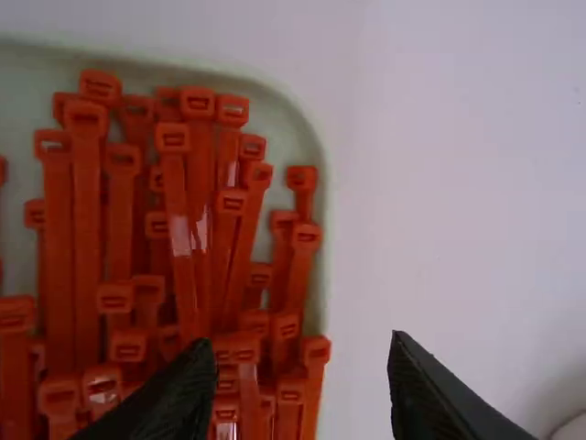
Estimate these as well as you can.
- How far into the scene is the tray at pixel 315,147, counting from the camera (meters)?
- Close to 0.121 m.
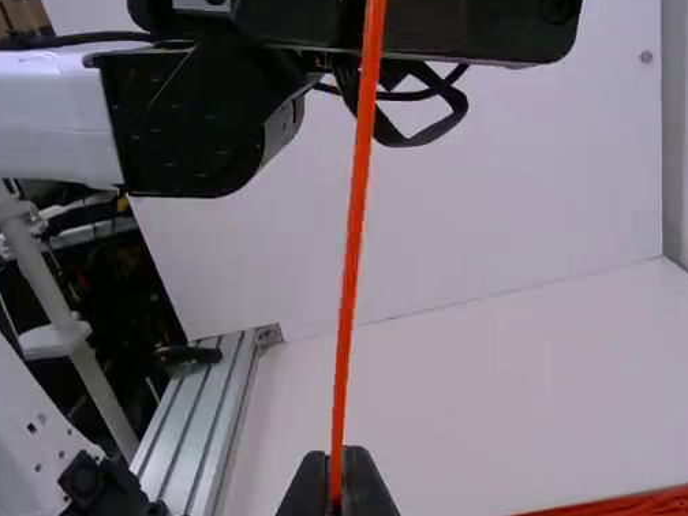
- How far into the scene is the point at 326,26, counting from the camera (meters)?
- Close to 0.107 m.
